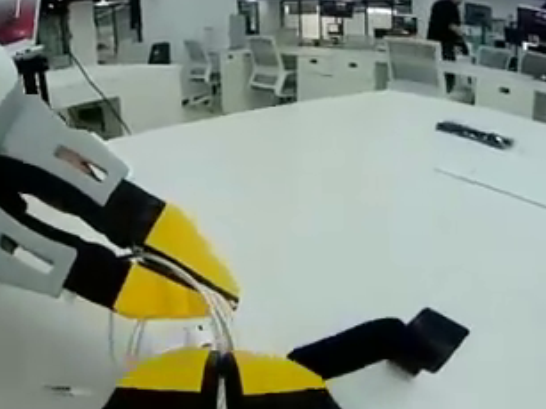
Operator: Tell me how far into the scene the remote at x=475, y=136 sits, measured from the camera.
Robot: It's 58.9 centimeters away.
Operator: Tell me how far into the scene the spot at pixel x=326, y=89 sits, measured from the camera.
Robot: It's 288.2 centimeters away.
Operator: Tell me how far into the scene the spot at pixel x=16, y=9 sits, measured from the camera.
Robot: It's 60.8 centimeters away.
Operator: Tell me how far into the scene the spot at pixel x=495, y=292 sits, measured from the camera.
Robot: It's 23.6 centimeters away.
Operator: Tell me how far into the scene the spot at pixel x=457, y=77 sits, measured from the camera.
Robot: It's 213.7 centimeters away.
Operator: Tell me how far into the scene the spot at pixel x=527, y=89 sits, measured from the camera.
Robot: It's 179.5 centimeters away.
